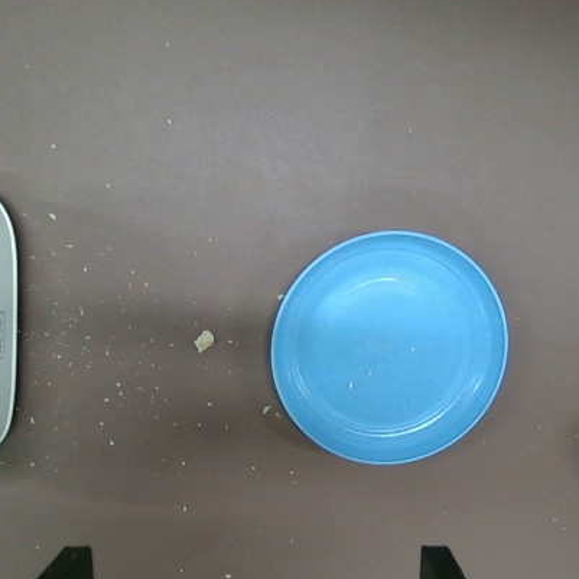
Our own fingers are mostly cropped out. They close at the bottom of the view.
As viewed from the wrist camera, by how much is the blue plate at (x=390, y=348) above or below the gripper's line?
up 33 mm
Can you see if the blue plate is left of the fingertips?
no
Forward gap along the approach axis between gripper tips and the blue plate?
320 mm
